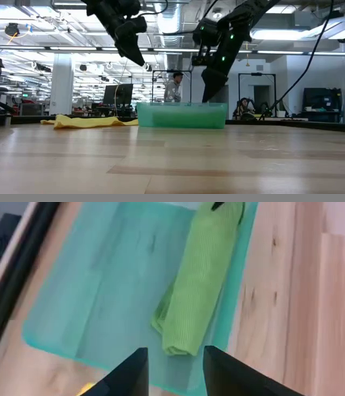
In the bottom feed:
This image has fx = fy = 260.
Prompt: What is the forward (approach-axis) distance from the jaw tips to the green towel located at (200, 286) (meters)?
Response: 0.160 m

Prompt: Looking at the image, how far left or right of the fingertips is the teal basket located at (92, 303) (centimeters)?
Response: Left by 8.1 cm

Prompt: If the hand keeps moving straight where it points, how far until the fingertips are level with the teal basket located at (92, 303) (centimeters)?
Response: 20.2 cm

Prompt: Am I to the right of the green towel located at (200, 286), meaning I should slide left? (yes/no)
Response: No

